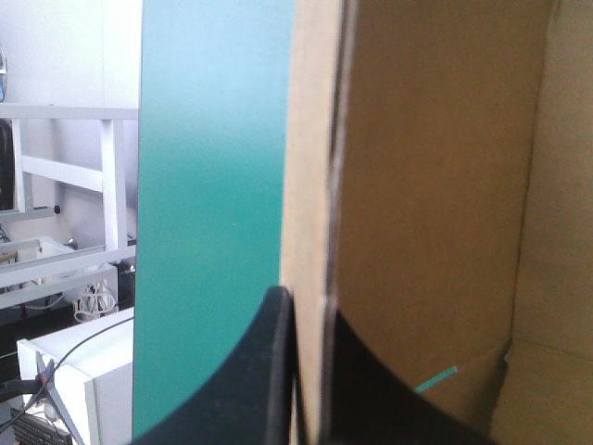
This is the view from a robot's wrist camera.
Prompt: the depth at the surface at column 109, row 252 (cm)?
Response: 136.6 cm.

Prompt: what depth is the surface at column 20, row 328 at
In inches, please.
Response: 64.9 in.

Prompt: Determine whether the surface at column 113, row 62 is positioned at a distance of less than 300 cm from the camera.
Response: Yes.

